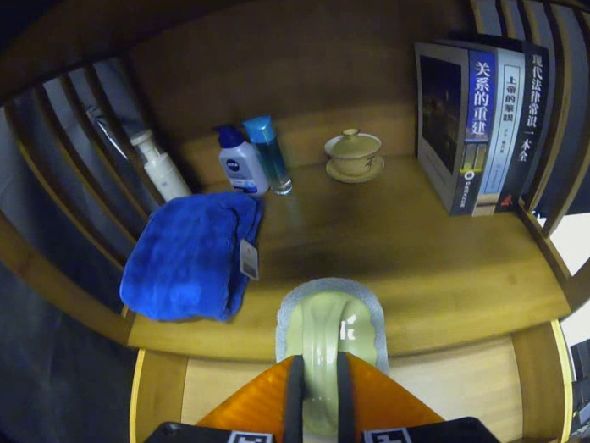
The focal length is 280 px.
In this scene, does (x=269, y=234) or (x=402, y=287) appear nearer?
(x=402, y=287)

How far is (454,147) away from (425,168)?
139 millimetres

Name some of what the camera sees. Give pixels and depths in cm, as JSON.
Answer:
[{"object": "blue-capped white bottle", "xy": [240, 162], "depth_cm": 40.5}, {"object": "countertop", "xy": [413, 265], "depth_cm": 28.9}, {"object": "white pump bottle", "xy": [162, 168], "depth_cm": 39.5}, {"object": "blue towel", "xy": [189, 257], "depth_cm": 30.1}, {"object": "pale wooden drawer", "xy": [448, 384], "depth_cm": 26.3}, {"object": "lidded tea cup", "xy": [353, 153], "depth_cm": 38.0}]

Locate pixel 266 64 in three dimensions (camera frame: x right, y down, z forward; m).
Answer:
(-0.050, -0.279, 0.362)

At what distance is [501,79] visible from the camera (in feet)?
0.583

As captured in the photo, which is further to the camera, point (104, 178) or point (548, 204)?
point (104, 178)

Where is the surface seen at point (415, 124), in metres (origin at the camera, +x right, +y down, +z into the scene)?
(0.200, -0.197, 0.419)

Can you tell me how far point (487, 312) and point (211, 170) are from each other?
524mm

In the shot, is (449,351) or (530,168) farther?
(449,351)

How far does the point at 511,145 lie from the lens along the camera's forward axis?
23.1cm

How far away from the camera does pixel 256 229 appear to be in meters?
0.402

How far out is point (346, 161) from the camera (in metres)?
0.390

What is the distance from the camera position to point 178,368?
350mm

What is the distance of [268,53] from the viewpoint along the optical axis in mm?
347

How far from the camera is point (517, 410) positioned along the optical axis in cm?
18.5

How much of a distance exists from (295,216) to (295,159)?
155 mm

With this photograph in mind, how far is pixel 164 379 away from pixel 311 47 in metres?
0.601

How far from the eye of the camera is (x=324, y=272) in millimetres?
314
